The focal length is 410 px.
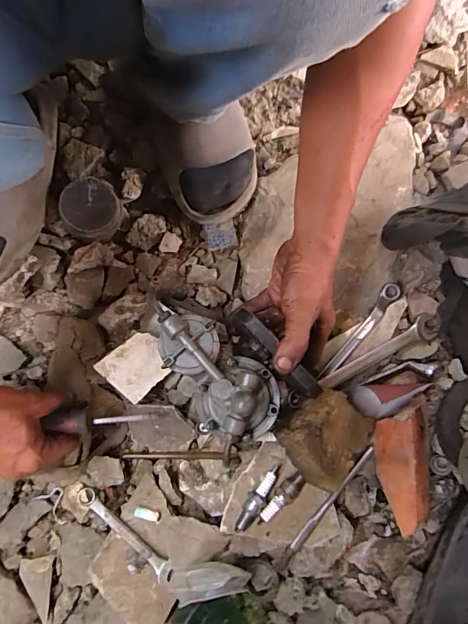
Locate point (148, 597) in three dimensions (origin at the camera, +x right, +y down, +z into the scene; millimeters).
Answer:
(-90, 300, 430)

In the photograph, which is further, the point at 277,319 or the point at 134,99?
the point at 134,99

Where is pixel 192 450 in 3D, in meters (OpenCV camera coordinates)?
(-0.048, 0.160, 0.475)

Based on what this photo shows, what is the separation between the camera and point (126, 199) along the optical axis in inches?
20.21

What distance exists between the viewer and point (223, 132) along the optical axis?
0.489 metres

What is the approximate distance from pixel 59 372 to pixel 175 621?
0.958 feet

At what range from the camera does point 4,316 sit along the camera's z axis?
516 mm

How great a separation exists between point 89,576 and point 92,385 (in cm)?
20.0

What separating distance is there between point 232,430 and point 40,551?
0.296 meters

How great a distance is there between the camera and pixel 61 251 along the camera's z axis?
1.679ft

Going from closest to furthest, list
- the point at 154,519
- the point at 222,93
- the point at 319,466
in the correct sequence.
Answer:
1. the point at 222,93
2. the point at 319,466
3. the point at 154,519

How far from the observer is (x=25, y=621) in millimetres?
435

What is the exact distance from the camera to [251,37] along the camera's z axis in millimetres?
199

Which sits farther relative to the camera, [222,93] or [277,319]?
[277,319]

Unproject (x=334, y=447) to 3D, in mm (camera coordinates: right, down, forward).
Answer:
(103, 139, 418)

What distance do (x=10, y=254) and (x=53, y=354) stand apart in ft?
0.411

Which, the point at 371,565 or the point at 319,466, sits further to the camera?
the point at 371,565

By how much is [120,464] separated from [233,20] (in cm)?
44.2

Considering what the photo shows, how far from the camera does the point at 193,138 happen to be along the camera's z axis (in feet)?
1.566

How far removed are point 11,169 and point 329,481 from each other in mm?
443

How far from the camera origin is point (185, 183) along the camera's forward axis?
0.496 m

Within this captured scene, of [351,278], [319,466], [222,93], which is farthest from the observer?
[351,278]

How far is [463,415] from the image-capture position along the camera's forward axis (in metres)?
0.497
